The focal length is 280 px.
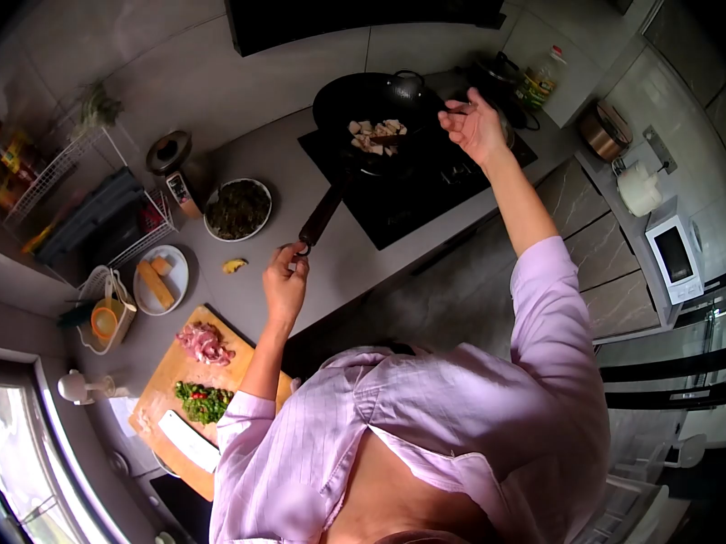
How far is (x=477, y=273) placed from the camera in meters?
1.640

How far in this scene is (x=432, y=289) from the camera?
4.657 feet

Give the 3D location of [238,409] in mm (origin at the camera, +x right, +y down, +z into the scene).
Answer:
(-181, 203, 345)

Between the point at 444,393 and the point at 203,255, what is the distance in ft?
1.984

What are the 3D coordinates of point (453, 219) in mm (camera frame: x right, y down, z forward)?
(241, -140, 712)

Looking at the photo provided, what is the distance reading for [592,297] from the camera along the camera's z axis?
1.169m

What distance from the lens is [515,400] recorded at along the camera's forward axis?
20.1cm

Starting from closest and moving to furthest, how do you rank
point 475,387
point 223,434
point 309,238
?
point 475,387, point 223,434, point 309,238

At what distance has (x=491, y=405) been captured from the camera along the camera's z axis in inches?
8.33

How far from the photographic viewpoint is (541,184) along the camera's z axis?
1.144 metres

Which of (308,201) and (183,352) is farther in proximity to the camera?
(308,201)

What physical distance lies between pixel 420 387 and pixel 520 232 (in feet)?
0.799

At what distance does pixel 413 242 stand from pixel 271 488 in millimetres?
584

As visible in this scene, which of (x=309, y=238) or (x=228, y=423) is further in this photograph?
(x=309, y=238)

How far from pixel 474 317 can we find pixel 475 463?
1.480m

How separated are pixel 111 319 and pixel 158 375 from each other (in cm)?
17.5

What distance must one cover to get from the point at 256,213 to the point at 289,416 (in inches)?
18.52

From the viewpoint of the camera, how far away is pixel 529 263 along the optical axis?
1.061 ft

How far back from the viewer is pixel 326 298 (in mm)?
593

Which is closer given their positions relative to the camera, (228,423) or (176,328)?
(228,423)

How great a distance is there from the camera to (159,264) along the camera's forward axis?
0.534 meters

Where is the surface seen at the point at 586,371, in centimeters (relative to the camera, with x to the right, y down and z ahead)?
(21.3, 9.3, 18.9)

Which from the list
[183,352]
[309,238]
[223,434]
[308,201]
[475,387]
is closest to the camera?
[475,387]
